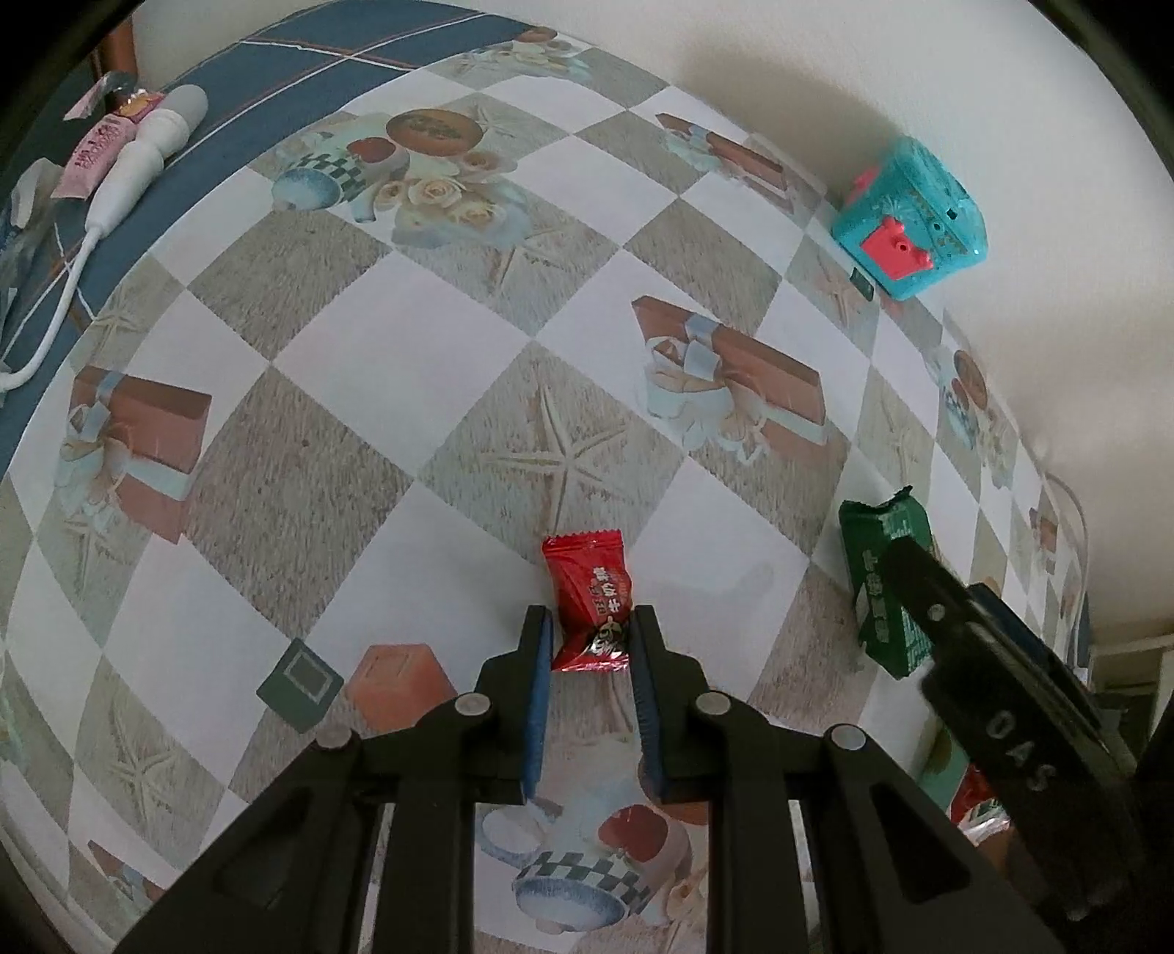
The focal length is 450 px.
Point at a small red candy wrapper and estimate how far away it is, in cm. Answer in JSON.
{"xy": [591, 591], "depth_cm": 12.0}
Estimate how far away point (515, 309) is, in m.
0.14
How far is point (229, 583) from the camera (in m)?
0.10
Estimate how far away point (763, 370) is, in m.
0.17
